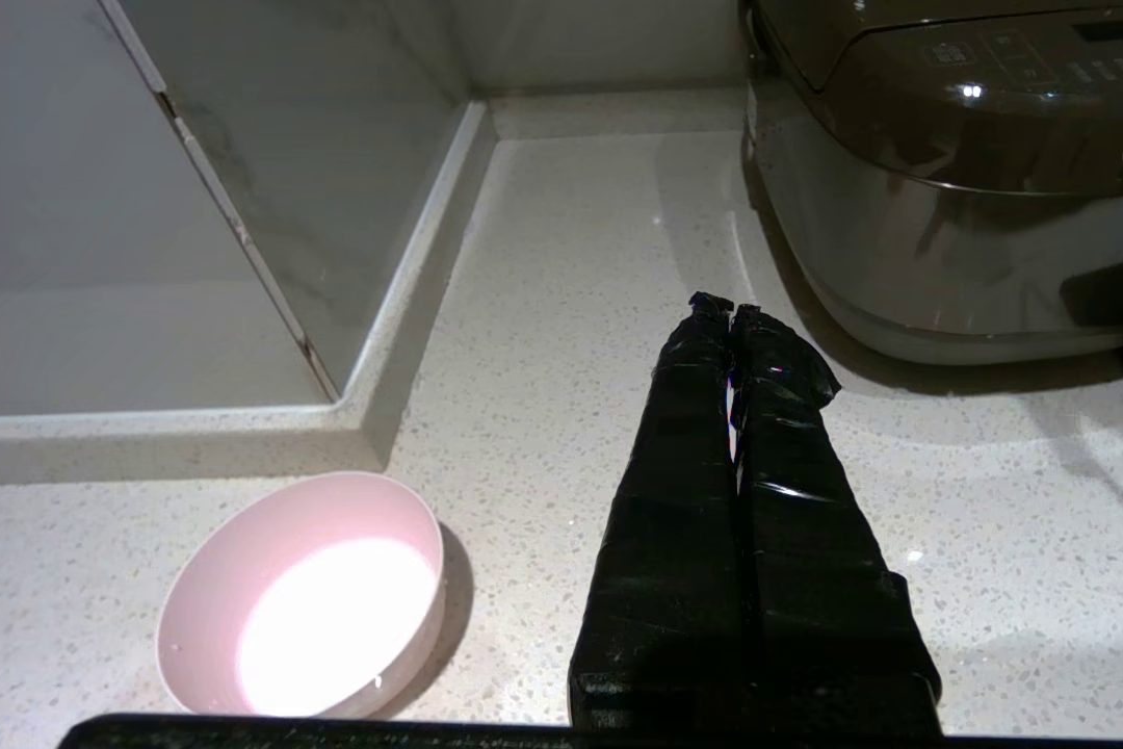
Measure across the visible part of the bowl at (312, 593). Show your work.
Real size ≈ 11.8 cm
Edge pixels: (170, 590), (445, 597)
Apparent size = √((445 − 170)² + (597 − 590)²) = 275 px
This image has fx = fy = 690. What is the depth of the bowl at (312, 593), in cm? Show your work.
Distance from the camera = focal length × real size ÷ apparent size = 690 × 11.8 ÷ 275 = 29.6 cm
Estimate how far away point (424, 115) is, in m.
0.49
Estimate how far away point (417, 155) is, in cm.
47.0
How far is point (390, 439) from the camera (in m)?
0.38
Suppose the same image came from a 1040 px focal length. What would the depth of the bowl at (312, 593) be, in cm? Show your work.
Distance from the camera = focal length × real size ÷ apparent size = 1040 × 11.8 ÷ 275 = 44.6 cm
